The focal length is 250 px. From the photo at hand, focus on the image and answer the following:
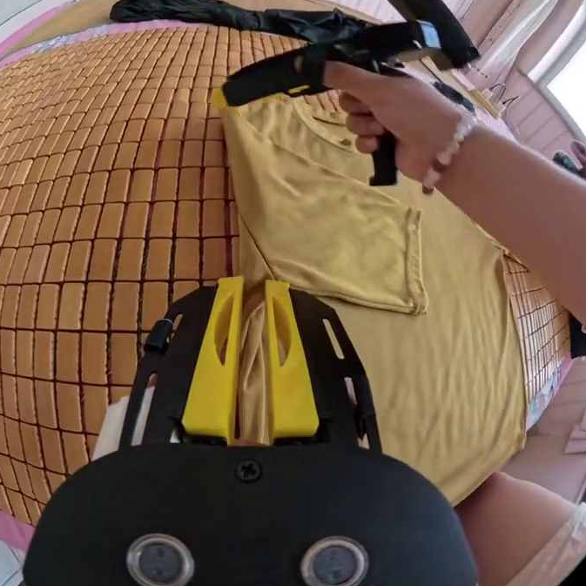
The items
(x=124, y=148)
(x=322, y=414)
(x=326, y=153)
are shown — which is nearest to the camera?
(x=322, y=414)

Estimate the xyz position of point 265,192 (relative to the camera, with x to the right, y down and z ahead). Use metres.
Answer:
(-0.029, -0.109, 0.254)

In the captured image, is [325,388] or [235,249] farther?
[235,249]

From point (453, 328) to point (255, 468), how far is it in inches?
12.77

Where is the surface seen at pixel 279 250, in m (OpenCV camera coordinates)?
(-0.013, -0.042, 0.240)

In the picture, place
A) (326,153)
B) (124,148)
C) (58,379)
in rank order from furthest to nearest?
(326,153) > (124,148) > (58,379)

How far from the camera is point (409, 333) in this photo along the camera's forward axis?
26.2 centimetres

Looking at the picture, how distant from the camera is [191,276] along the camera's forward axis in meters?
0.206

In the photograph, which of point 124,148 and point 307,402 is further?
point 124,148

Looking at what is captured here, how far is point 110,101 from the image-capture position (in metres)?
0.222

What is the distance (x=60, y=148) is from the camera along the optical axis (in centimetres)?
18.5

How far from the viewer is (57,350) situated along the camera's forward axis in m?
0.148

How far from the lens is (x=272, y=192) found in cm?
25.7

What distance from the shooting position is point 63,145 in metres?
0.187

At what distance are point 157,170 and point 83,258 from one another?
0.124 metres

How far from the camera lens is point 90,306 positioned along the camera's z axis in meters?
0.168

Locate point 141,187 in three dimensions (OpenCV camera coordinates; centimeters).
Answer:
(-15.7, -11.0, 21.0)

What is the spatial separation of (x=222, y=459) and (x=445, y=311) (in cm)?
32.3

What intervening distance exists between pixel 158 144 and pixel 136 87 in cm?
15.8

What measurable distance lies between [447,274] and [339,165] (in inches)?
8.33

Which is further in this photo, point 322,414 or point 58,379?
point 58,379

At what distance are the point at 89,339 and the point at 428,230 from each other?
42.9 cm

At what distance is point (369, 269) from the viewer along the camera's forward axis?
0.879 ft
